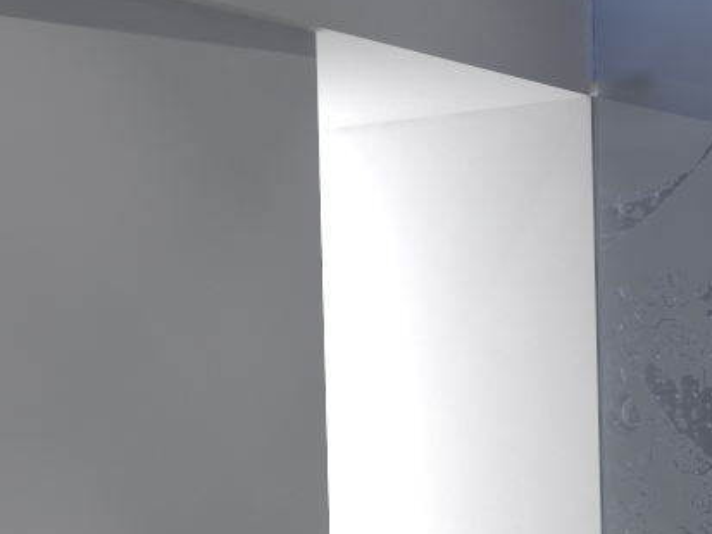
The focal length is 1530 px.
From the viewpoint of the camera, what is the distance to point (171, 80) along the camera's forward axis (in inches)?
102

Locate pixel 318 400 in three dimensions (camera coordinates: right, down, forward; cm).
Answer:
(-7, 25, 282)

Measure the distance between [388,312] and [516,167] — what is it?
53cm

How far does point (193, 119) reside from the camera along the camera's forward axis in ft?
8.63

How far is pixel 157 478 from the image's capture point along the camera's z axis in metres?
2.52

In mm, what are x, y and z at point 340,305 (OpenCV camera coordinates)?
(-39, 104, 4096)

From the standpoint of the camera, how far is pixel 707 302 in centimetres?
336

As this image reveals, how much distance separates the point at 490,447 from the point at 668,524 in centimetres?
54

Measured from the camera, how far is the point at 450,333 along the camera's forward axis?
3856 millimetres

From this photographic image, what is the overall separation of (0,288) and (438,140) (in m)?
1.77

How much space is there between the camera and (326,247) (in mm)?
4132

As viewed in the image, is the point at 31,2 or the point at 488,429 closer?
the point at 31,2

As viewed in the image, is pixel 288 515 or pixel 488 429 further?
pixel 488 429

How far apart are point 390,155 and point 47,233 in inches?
67.6

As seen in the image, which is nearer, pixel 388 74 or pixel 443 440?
pixel 388 74

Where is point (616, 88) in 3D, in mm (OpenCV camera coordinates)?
(602, -415, 3536)

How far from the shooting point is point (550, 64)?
11.4 feet

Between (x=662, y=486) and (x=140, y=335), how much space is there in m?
1.44

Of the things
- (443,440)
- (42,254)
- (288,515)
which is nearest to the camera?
(42,254)

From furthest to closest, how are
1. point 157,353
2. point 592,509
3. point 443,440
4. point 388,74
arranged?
point 443,440
point 592,509
point 388,74
point 157,353

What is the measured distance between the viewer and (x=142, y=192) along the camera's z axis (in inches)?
99.8

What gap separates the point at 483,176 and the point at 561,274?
1.10ft

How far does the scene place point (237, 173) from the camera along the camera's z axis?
8.86 ft
